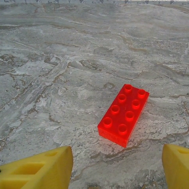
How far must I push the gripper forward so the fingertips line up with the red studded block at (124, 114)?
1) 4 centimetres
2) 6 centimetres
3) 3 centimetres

2

